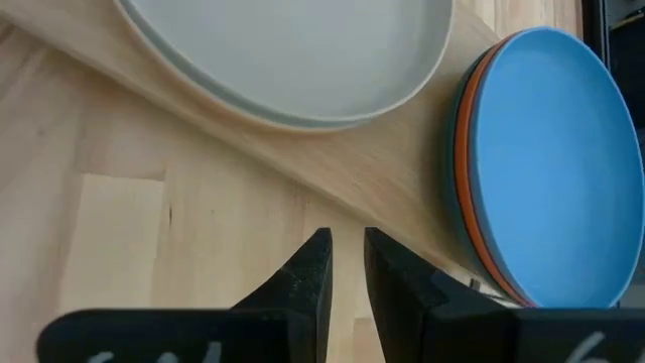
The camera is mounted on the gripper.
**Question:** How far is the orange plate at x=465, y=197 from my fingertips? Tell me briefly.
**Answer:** Something like 11.4 cm.

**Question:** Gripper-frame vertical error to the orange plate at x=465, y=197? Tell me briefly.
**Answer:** Move 2.1 cm down.

